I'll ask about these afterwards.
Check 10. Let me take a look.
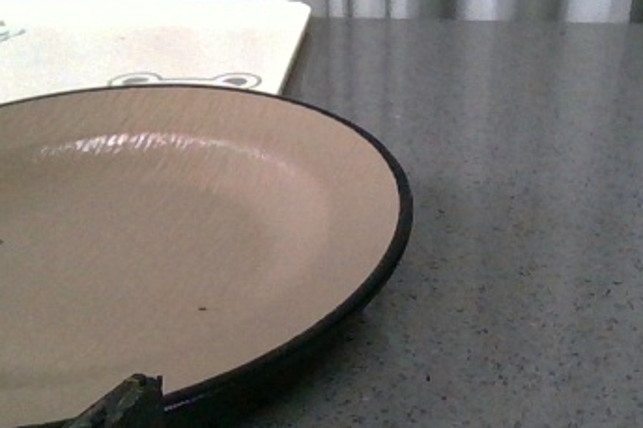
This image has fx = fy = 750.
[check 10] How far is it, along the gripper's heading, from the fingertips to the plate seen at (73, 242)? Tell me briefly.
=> Approximately 18.0 cm.
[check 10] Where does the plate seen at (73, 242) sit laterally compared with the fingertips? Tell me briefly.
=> About 13.5 cm left.
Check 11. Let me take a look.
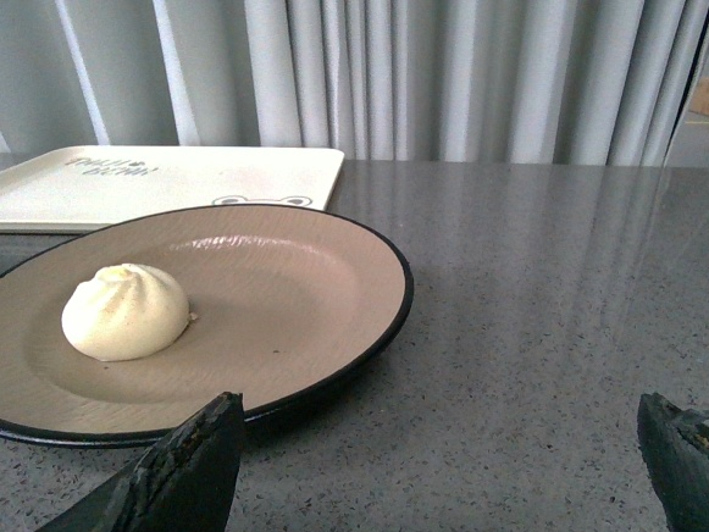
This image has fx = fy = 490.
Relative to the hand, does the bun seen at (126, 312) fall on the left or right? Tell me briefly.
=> Left, as far as I can tell.
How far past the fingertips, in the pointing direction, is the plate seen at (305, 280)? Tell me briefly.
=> Estimated 20.0 cm.
